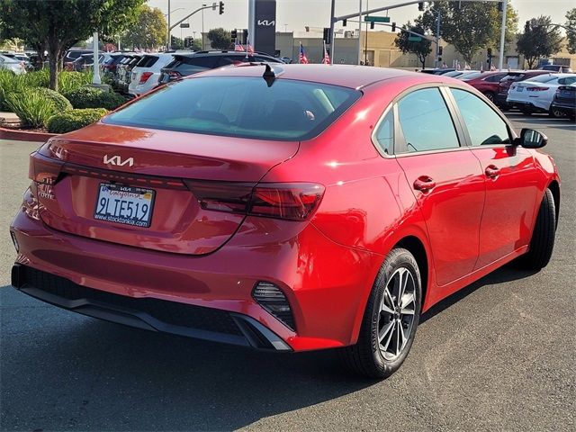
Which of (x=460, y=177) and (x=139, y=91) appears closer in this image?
(x=460, y=177)

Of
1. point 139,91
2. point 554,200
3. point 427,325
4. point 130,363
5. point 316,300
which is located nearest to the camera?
point 316,300

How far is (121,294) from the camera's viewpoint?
11.2 feet

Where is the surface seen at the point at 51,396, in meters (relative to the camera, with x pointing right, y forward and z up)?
(-1.17, 3.57, -0.89)

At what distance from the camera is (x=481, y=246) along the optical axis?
484 centimetres

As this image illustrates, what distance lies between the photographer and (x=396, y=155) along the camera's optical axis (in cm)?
400

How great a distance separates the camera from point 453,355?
4.28 meters

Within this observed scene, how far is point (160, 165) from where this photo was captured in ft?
11.0

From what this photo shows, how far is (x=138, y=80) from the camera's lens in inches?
772

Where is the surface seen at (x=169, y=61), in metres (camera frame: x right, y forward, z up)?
(-3.20, 19.56, 4.18)

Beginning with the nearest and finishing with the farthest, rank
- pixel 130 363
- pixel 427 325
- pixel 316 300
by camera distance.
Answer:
1. pixel 316 300
2. pixel 130 363
3. pixel 427 325

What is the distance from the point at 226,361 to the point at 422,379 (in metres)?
1.09

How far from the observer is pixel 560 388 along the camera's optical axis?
389 cm

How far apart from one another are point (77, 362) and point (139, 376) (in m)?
0.40

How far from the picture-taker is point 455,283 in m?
4.64

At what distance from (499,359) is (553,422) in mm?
757

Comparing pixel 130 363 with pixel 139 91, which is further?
pixel 139 91

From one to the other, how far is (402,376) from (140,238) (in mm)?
1650

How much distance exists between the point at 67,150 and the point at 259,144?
970 mm

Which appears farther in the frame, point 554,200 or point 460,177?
point 554,200

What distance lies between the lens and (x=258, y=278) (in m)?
3.19

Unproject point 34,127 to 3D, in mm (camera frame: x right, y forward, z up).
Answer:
(-4984, 14219, 1744)

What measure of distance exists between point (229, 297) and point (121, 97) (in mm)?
14527
